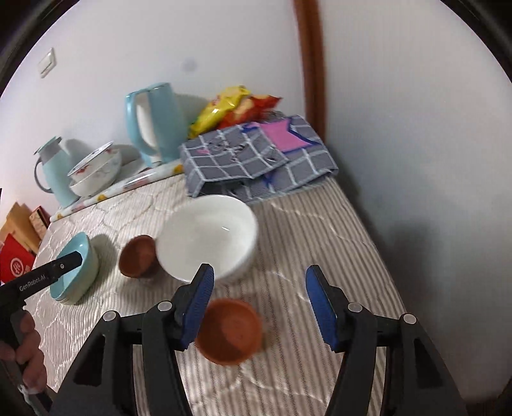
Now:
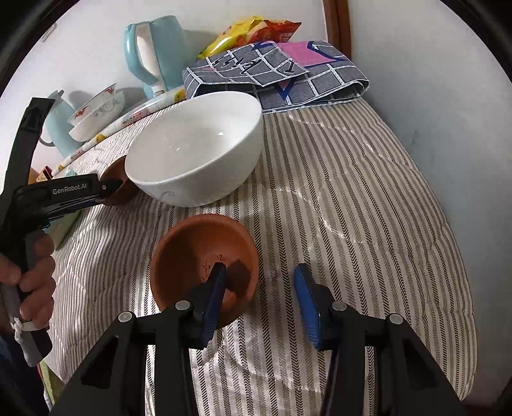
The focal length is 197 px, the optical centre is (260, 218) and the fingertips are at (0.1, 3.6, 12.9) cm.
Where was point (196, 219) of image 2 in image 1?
[216, 302]
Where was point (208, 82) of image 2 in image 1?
[209, 178]
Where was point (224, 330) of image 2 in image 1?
[241, 364]
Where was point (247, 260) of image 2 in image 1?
[253, 325]
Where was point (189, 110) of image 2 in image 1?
[197, 209]
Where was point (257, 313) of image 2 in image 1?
[262, 354]
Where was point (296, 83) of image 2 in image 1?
[277, 170]
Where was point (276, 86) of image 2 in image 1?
[261, 175]
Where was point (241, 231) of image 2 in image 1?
[247, 307]
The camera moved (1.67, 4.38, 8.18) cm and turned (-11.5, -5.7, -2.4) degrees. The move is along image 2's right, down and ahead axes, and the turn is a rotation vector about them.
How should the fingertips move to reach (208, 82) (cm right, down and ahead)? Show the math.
In image 1: (209, 178)
Lens distortion: too large to triangulate
Estimated depth ≈ 18.4 cm
Right of the camera ≈ -6.1 cm
Down from the camera ≈ -15.8 cm
Offset = (right, down, depth) - fingertips = (-6.1, -15.8, 18.4) - (0.1, 3.6, 12.9) = (-6.2, -19.4, 5.5) cm
Would the fingertips close on that exact spot? no
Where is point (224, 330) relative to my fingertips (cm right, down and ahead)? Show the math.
In image 1: (241, 364)
Lens distortion: large, but it mostly cancels out here
With the camera's turn undone = (241, 364) rotated by (11.5, 5.7, 2.4) degrees = (257, 309)
Parallax in x = 257 - 224 = 33 px
Pixels from centre = 257 - 260 = -3 px
Depth = (focal length * move right - pixels from centre * move ahead) / parallax = (197 * 1.67 - (-3) * 8.18) / 33 = (328.99 - (-24.54)) / 33 = 353.53 / 33 = 10.7 cm
Right of the camera ≈ -2.2 cm
Down from the camera ≈ 7.0 cm
Offset = (right, down, depth) - fingertips = (-2.2, 7.0, 10.7) - (0.1, 3.6, 12.9) = (-2.3, 3.4, -2.2) cm
Would the fingertips close on that exact spot? no
